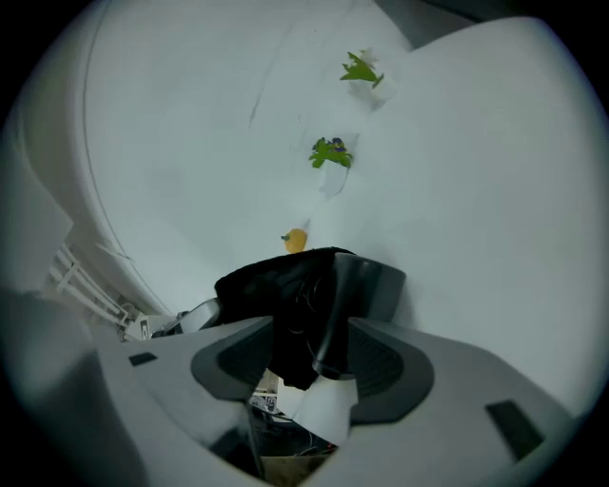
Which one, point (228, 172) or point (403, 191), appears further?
point (228, 172)

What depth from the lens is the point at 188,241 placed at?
0.660 m

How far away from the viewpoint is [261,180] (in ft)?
1.527

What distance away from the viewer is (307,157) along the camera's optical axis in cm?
41.6

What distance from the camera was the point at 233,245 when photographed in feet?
2.229

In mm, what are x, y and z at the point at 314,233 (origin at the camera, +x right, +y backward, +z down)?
(23, -475, -40)

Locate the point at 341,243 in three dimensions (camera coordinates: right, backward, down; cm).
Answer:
(7.1, -29.7, -0.3)

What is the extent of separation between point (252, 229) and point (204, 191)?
0.258m

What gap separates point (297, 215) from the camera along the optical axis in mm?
563

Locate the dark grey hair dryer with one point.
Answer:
[367,281]

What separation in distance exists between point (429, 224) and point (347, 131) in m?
0.396

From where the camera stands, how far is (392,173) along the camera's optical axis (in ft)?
0.647

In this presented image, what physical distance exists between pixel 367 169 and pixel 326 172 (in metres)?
0.107

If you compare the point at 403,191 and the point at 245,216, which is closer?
the point at 403,191

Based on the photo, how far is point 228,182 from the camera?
0.463 meters

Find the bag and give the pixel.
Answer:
[276, 284]

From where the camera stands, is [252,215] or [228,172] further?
[252,215]

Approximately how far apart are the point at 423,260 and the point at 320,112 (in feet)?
1.478

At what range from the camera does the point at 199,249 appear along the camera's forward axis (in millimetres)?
702
